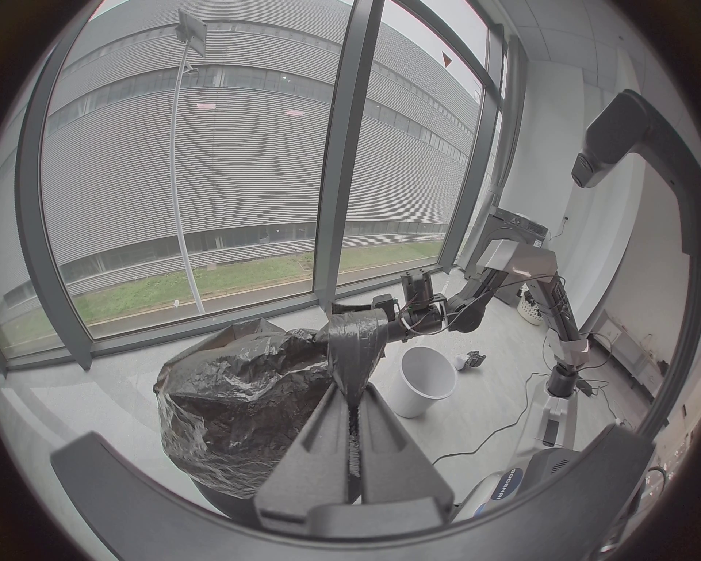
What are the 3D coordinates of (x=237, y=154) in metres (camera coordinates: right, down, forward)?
(-0.461, -0.507, 0.595)

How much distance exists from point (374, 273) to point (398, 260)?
0.872 feet

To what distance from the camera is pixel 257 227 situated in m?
0.81

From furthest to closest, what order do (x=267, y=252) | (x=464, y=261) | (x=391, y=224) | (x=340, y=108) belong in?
(x=464, y=261) → (x=391, y=224) → (x=267, y=252) → (x=340, y=108)

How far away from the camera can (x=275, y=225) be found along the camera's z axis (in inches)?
33.61

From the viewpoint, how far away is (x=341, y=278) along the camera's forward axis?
129.9cm

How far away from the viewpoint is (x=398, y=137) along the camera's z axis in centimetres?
94.4

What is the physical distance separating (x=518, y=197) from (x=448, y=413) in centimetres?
188.2

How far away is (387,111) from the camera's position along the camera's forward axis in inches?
32.21

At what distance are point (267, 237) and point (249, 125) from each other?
1.668ft

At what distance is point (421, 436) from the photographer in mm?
585

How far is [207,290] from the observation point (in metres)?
0.80

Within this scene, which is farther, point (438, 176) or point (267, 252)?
point (438, 176)

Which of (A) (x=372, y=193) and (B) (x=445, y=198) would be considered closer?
(A) (x=372, y=193)

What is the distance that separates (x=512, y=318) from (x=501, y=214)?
0.96 metres

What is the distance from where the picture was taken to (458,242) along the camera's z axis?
179.0cm

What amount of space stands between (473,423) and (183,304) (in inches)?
58.18

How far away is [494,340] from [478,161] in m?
1.55

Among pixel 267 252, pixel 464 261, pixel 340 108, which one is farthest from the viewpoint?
pixel 464 261

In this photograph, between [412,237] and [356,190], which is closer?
[356,190]

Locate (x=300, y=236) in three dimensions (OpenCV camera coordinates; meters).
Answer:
(-0.272, -0.236, 0.959)

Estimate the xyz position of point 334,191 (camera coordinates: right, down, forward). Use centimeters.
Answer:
(-7.8, -39.9, 79.2)

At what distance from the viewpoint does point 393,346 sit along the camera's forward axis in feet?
3.28
